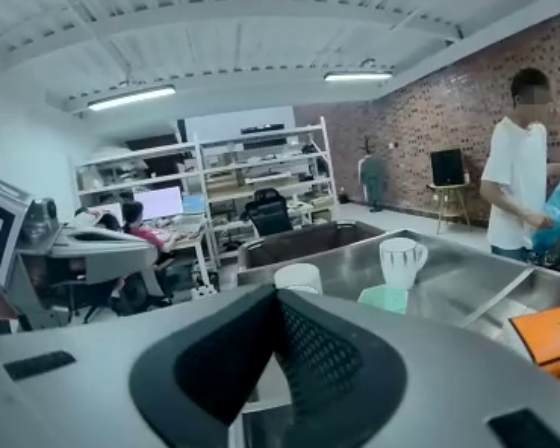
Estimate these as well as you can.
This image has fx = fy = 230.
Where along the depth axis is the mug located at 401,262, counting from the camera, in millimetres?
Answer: I'd say 433 millimetres.
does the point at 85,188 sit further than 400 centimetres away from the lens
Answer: No
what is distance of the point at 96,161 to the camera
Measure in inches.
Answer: Close to 105.1 inches.
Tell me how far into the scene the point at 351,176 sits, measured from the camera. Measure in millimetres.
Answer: The depth is 5935 millimetres.
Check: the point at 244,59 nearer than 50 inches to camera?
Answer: No
